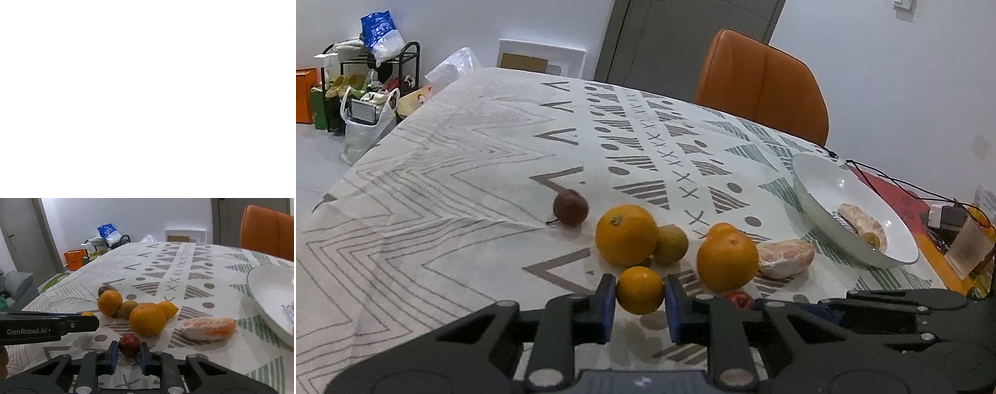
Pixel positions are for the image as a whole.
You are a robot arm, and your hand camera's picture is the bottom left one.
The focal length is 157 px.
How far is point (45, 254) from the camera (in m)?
2.302
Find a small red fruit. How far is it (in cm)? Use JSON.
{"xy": [129, 344], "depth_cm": 13.7}
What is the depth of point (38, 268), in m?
2.263
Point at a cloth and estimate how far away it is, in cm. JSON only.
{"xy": [168, 269], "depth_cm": 31.0}
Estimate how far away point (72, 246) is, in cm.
237.2
